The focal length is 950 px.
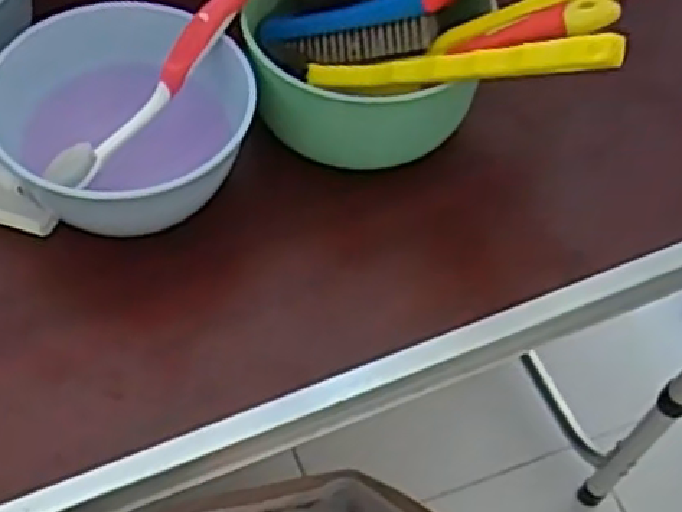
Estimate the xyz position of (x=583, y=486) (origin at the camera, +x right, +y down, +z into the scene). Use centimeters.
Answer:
(24.4, 23.4, 97.7)

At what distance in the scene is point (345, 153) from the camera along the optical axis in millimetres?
443

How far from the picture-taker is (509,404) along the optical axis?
1025 mm

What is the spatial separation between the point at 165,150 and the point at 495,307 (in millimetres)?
158

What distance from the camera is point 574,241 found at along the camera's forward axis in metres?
0.431

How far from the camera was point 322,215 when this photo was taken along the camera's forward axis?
439 mm

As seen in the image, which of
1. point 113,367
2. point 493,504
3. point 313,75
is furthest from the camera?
point 493,504

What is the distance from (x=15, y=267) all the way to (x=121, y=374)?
0.236 ft

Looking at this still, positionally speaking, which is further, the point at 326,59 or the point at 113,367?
the point at 326,59

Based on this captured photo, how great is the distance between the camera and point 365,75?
42.6cm

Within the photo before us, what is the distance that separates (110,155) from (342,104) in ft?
0.346

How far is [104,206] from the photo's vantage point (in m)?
0.399

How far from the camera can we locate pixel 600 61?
13.97 inches

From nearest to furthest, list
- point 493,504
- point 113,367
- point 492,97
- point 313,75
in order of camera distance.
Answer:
1. point 113,367
2. point 313,75
3. point 492,97
4. point 493,504

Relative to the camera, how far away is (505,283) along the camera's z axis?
41.7cm

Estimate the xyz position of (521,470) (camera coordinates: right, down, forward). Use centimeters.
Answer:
(19.1, 22.9, 102.0)

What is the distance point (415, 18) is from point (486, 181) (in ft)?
0.269

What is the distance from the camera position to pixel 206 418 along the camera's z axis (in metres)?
0.376

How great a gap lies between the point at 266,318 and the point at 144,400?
63 millimetres

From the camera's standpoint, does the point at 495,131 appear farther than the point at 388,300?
Yes

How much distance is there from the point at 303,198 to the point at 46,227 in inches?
4.62

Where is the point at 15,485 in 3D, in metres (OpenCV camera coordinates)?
(-0.124, 0.087, 0.347)

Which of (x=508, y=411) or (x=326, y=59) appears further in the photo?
(x=508, y=411)
